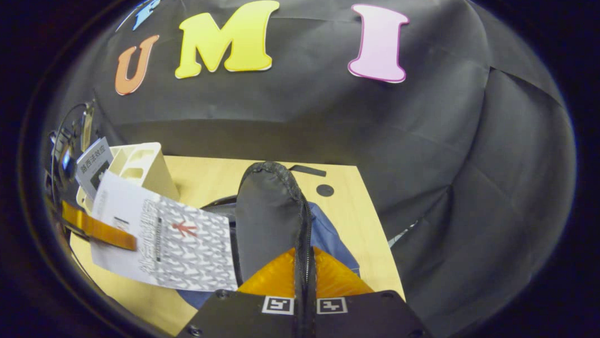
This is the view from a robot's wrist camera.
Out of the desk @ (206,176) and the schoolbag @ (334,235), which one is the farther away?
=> The desk is deeper.
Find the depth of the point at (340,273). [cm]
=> Estimated at 9.4 cm.
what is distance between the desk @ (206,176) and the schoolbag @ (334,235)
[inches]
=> Looks like 19.3 in.
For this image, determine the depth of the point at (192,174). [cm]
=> It's 60.1 cm away.
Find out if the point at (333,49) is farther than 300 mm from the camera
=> Yes.
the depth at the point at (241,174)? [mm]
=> Roughly 619 mm.
